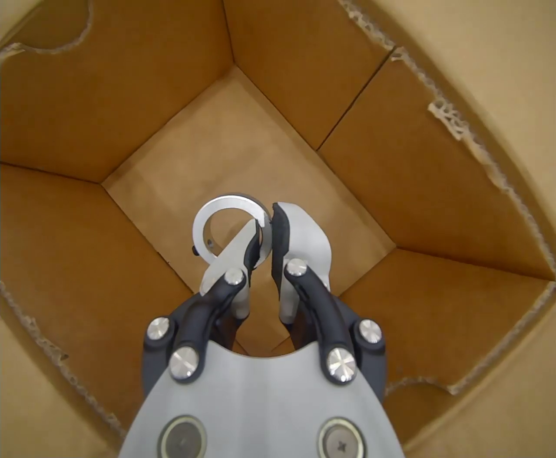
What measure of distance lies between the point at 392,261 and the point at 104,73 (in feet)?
1.02

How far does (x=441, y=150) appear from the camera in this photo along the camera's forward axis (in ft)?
0.35

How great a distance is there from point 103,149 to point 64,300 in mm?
153

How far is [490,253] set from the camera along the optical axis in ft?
0.41

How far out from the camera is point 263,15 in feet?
0.45

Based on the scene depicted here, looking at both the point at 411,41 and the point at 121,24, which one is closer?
the point at 411,41

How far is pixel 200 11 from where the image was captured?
156 mm

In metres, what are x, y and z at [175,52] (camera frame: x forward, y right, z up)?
(0.172, -0.081, 0.148)

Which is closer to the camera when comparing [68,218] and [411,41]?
[411,41]

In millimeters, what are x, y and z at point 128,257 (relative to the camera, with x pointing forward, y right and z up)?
(194, -132, -33)

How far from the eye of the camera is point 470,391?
0.289 ft

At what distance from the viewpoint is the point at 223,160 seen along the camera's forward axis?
0.777 ft

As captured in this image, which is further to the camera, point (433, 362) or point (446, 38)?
point (433, 362)

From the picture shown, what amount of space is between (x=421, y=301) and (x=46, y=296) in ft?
0.81

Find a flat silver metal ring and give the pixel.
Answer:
(205,220)

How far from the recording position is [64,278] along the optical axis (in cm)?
12.8

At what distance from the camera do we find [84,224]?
17.6 centimetres

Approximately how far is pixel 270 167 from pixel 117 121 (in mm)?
155
